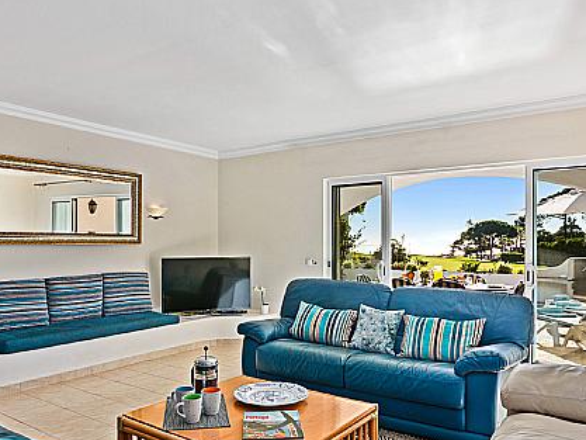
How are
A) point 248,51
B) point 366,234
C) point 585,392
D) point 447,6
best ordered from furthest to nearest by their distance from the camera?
point 366,234, point 248,51, point 447,6, point 585,392

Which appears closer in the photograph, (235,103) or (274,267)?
(235,103)

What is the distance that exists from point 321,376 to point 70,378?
8.41ft

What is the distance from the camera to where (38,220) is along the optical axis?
5.32 metres

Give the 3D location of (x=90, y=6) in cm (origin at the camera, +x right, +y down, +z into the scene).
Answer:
(-112, -117, 294)

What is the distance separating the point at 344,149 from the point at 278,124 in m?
1.01

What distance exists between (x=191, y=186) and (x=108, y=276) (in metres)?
1.79

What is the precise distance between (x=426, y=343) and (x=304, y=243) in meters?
3.15

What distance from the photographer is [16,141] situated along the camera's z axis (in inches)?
201

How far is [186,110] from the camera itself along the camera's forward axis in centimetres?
516

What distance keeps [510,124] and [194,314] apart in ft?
13.7

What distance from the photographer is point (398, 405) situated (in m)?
3.44

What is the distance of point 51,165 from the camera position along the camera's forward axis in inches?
212

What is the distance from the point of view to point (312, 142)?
6.57m

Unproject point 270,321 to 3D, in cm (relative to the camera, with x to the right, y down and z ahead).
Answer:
(-20, 88, 449)

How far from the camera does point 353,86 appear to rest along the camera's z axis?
440 cm

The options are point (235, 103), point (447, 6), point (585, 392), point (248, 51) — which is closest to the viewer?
point (585, 392)

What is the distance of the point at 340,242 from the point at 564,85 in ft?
9.67

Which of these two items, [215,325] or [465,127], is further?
[215,325]

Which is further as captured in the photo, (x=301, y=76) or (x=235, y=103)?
(x=235, y=103)

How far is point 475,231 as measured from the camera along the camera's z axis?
6489 millimetres

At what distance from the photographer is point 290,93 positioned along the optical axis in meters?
4.59

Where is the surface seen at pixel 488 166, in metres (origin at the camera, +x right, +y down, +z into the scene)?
(1.94, -0.52, 5.33)
